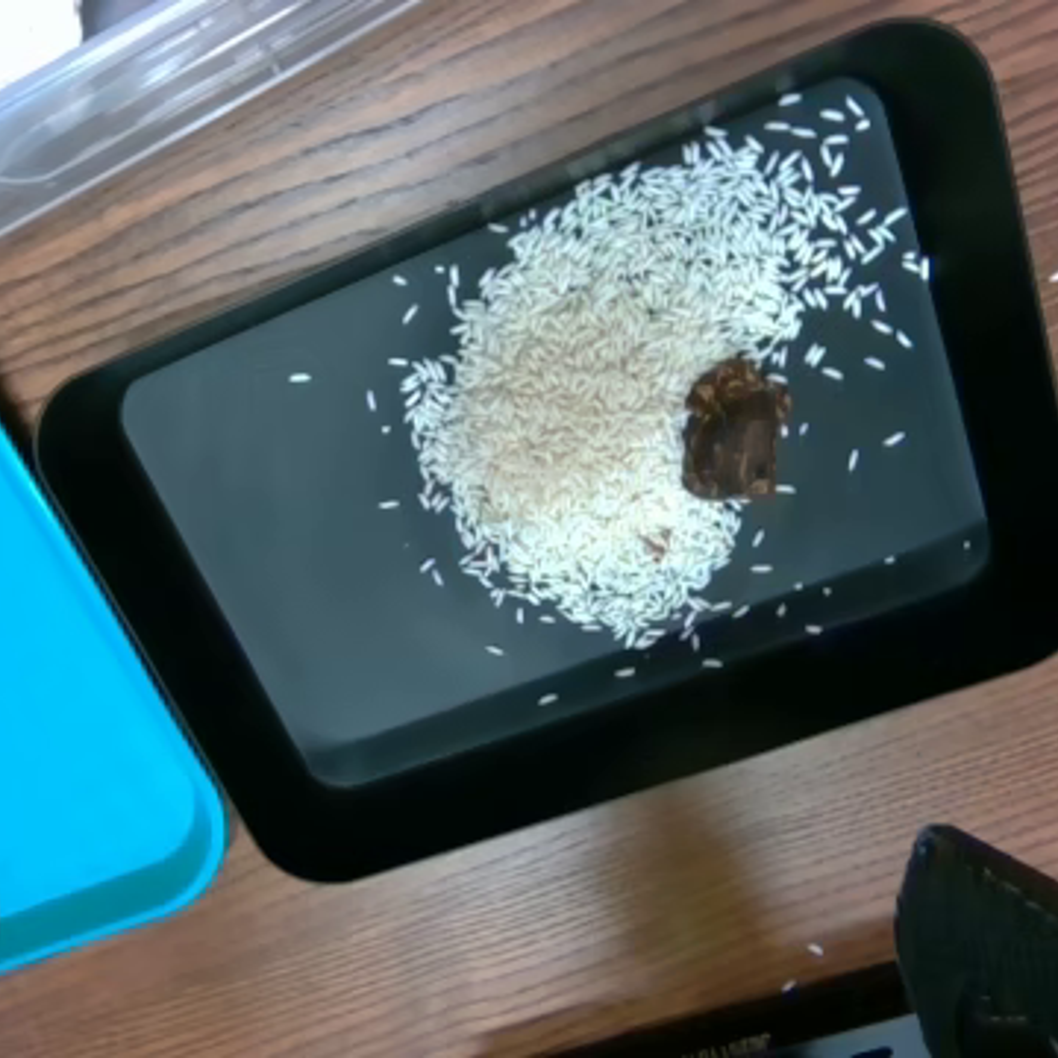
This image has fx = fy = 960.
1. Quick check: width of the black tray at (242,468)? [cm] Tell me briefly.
The real width of the black tray at (242,468) is roughly 19.6 centimeters.
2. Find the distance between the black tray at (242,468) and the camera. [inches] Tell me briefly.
From where the picture was taken, the black tray at (242,468) is about 12.3 inches away.
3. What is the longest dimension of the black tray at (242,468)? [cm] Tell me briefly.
At full length, the black tray at (242,468) measures close to 28.4 centimeters.
